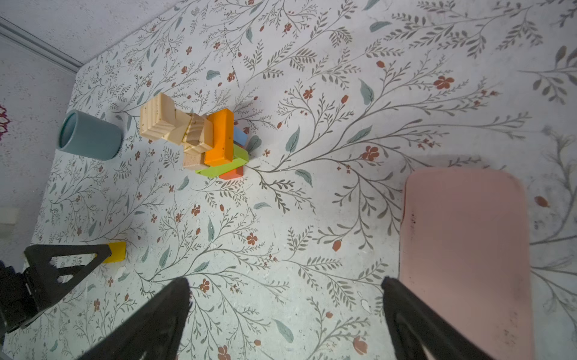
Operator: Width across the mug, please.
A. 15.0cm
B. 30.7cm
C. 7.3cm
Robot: C.
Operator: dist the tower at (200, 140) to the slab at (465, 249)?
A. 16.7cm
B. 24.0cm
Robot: B.
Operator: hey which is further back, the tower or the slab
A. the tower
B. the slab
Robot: A.
